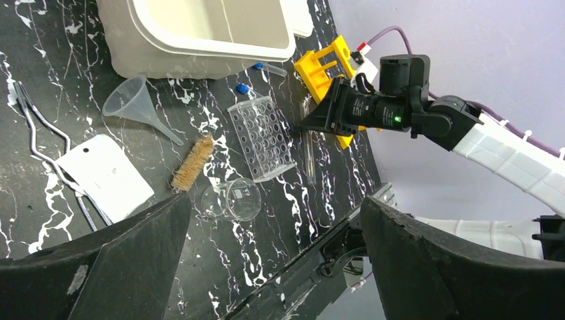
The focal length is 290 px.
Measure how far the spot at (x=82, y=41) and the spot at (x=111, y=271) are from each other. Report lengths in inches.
The Euclidean distance from the spot at (x=82, y=41) to the spot at (x=111, y=271) measures 14.2 in.
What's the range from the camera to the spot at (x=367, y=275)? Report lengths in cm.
The distance from the camera to the spot at (x=367, y=275) is 67.4 cm.
